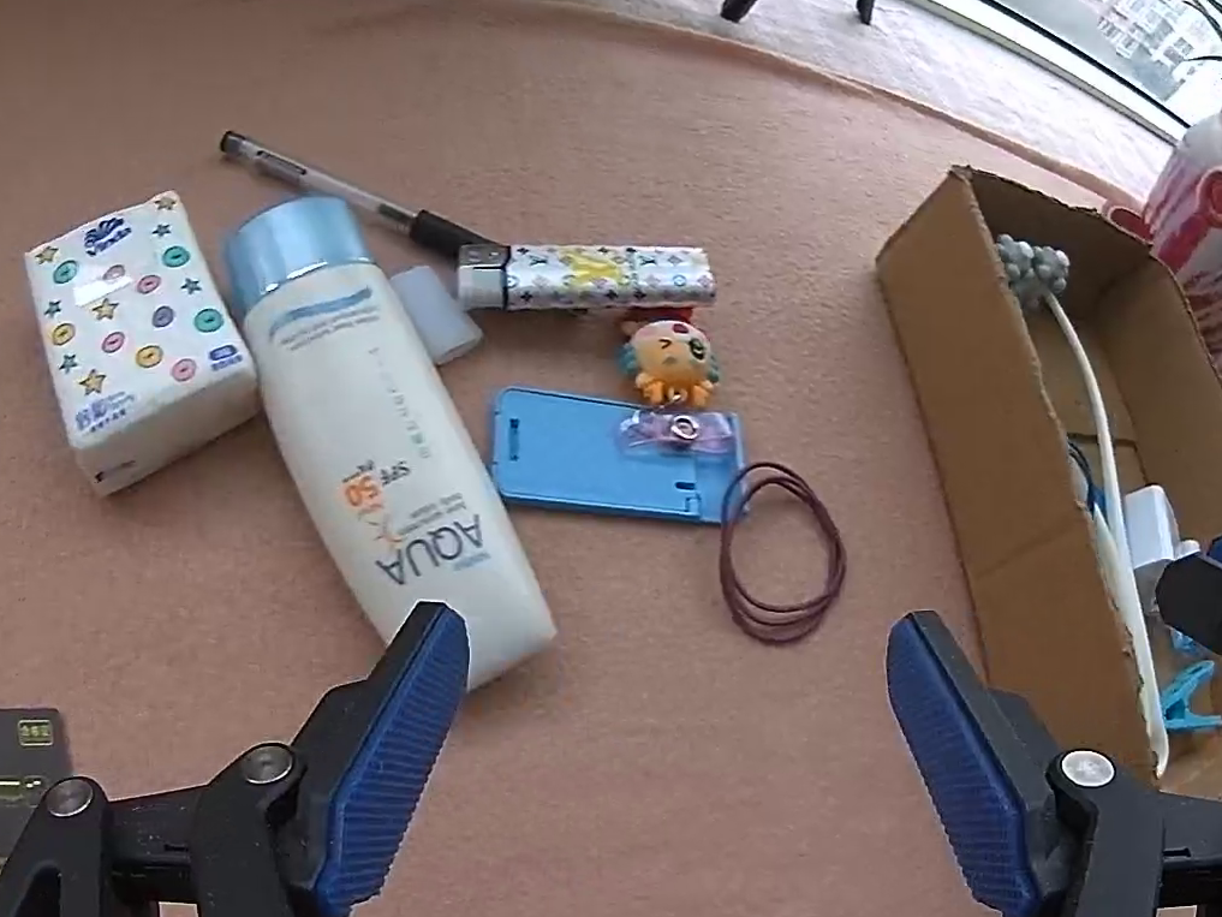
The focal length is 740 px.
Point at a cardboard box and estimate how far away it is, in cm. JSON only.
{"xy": [997, 386], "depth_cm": 24.0}
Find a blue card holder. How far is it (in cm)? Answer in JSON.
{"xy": [556, 446], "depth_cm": 21.1}
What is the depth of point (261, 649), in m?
0.156
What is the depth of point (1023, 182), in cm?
43.7
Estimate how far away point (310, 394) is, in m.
0.167
